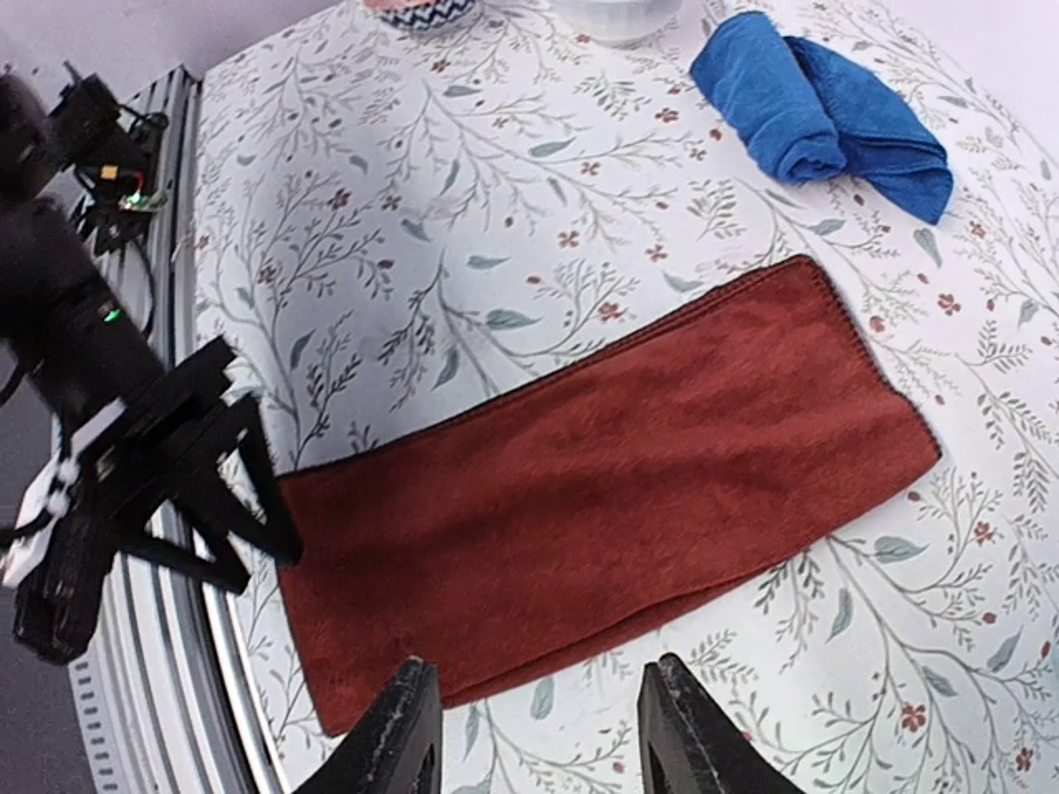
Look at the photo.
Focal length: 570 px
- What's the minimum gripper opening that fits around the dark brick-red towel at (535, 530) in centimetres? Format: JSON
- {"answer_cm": 14.0}
